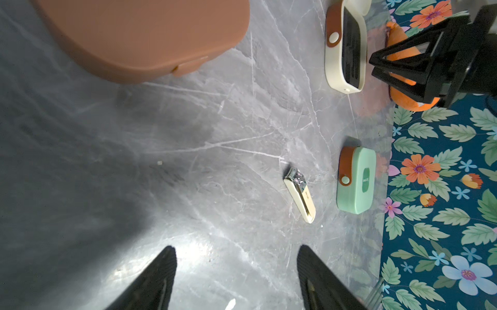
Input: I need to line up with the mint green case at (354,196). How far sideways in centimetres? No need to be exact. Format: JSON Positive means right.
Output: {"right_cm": 18}
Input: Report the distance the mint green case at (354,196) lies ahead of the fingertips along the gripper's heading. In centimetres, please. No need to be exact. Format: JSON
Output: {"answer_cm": 16}
